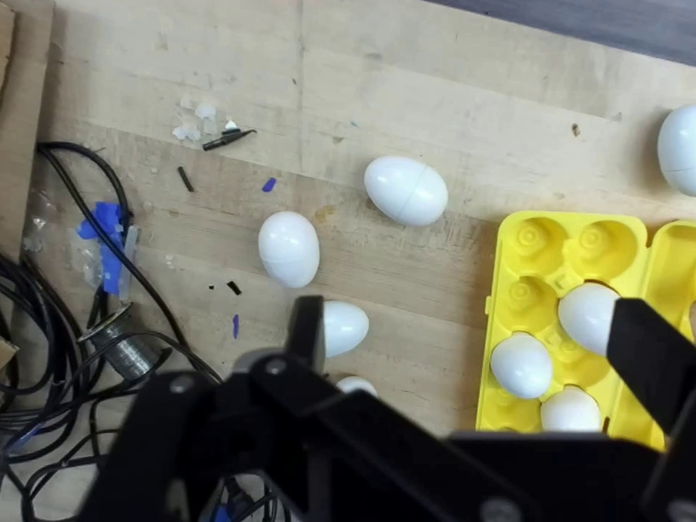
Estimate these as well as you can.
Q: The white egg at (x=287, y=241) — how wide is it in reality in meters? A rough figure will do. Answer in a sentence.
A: I'd put it at 0.04 m.
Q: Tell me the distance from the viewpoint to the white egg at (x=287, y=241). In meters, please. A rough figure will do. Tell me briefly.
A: Roughly 0.39 m from the viewpoint.
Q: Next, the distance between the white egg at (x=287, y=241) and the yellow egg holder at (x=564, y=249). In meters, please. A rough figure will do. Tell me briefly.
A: Around 0.20 m.
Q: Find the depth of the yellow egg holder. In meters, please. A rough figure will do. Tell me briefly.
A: Looks like 0.39 m.
